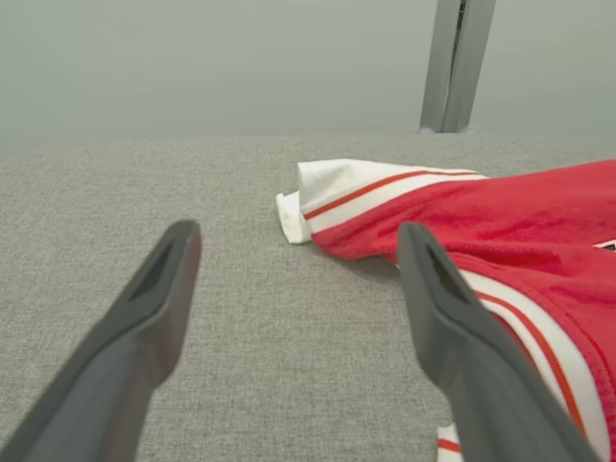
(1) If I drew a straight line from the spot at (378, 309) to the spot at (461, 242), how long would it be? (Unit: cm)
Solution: 5.2 centimeters
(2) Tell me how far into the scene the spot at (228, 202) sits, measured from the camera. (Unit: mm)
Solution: 329 millimeters
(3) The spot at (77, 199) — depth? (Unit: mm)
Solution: 336 millimeters
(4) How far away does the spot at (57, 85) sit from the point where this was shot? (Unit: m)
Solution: 0.692 meters
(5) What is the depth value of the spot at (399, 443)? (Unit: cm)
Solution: 19.6 centimeters
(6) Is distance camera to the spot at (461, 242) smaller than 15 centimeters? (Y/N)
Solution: N
